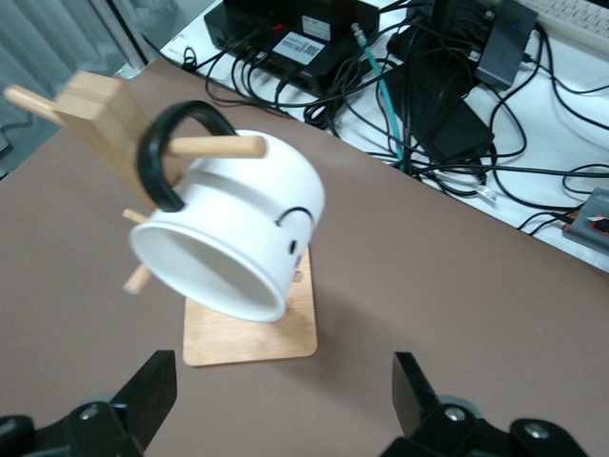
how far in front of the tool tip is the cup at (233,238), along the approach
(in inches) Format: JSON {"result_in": 0.7}
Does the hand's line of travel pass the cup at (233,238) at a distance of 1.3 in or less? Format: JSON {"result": false}
